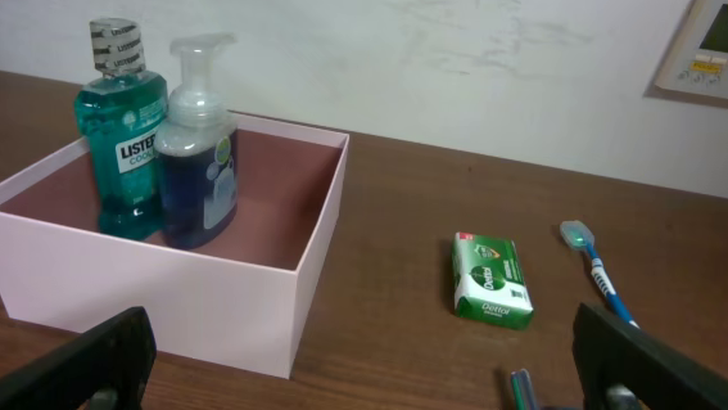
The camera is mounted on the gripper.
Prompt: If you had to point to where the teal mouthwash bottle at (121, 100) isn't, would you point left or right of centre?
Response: Right.

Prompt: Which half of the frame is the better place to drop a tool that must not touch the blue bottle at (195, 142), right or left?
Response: Right.

